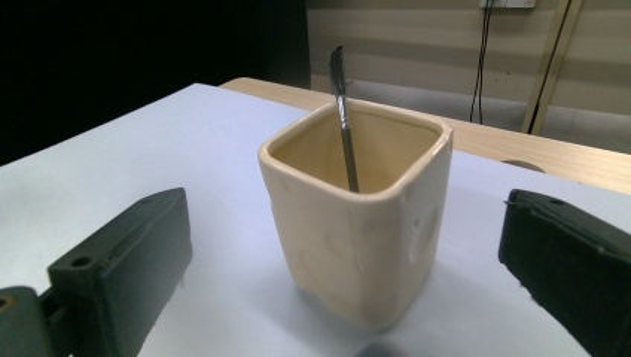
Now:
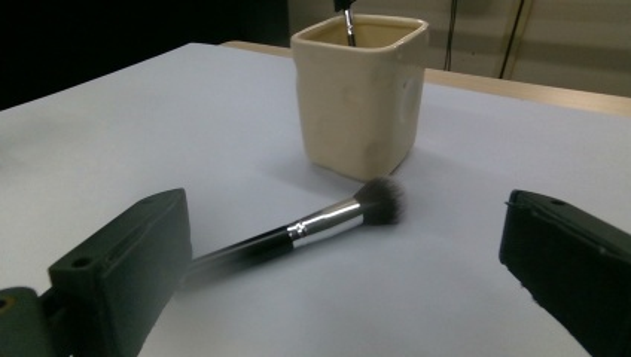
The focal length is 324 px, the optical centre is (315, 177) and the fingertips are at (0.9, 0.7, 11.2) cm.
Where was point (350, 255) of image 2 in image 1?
out of view
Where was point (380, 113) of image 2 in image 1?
[379, 266]
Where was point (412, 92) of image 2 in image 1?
[429, 222]
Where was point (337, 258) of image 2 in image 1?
out of view
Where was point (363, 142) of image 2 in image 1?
[358, 295]
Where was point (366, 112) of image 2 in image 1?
[359, 265]
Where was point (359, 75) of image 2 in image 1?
[346, 223]
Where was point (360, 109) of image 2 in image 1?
[351, 261]
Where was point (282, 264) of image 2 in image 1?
out of view
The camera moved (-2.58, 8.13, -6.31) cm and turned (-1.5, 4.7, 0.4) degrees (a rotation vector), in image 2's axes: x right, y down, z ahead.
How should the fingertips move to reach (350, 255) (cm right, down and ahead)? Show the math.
Match in image 1: out of view, so can't triangulate
Depth by eye ≈ 21.0 cm
Right of the camera = (x − centre x) × depth / focal length = (350 − 315) × 21.0 / 324 = 2.3 cm
Down from the camera = (y − centre y) × depth / focal length = (255 − 177) × 21.0 / 324 = 5.1 cm
From the fingertips = (right, down, depth) − fingertips = (2.3, 5.1, 21.0) − (0.9, 0.7, 11.2) = (1.4, 4.4, 9.8) cm
Between the fingers? no
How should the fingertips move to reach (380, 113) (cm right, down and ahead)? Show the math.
Match in image 1: (379, 266)
Lens distortion: small
Without the rotation = (379, 266) rotated by (1.5, -4.7, -0.4) degrees = (352, 256)
Parallax in y = 256 − 113 = 143 px
Pixels from centre = 256 − 177 = 79 px
Depth = (focal length × move down − pixels from centre × move ahead) / parallax = (324 × 8.13 − 79 × (-6.31)) / 143 = (2634.12 − (-498.49)) / 143 = 3132.61 / 143 = 21.9 cm
Right of the camera = (x − centre x) × depth / focal length = (380 − 315) × 21.9 / 324 = 4.4 cm
Down from the camera = (y − centre y) × depth / focal length = (113 − 177) × 21.9 / 324 = -4.3 cm
From the fingertips = (right, down, depth) − fingertips = (4.4, -4.3, 21.9) − (0.9, 0.7, 11.2) = (3.5, -5.0, 10.7) cm
Between the fingers? no
